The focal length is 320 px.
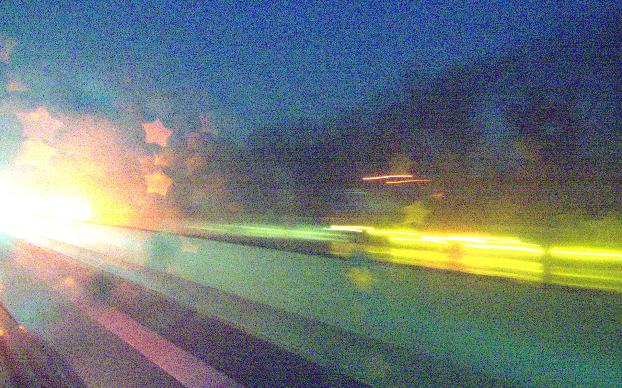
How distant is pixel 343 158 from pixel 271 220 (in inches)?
523

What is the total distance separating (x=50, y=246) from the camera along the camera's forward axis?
31.9ft

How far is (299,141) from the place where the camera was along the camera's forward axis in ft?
171

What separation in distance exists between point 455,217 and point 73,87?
1463 centimetres

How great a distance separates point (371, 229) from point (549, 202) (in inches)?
291

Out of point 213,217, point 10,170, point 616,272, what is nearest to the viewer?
point 10,170

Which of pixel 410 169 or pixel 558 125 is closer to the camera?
pixel 410 169

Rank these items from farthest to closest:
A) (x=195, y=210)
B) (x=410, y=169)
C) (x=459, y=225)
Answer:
(x=195, y=210), (x=410, y=169), (x=459, y=225)

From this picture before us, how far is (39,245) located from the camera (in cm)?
1066

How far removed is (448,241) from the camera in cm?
1396

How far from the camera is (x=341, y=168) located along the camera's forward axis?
45.3 metres

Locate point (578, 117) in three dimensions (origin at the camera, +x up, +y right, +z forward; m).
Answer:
(8.74, 32.48, 38.59)

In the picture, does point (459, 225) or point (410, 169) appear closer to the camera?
point (459, 225)

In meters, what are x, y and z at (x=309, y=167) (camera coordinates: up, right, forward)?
(4.04, 0.56, 54.03)

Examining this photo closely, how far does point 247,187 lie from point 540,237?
172ft

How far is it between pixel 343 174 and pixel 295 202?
8122 mm

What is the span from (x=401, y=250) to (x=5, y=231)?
19.3 m

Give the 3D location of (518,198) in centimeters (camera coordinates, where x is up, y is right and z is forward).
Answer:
(-21, 820, 1248)

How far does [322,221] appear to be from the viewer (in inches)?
1543

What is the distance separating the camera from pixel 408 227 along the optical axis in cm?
1528

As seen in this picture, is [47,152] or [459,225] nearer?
[47,152]

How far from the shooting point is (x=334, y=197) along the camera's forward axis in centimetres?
4496

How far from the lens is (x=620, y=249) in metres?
10.6
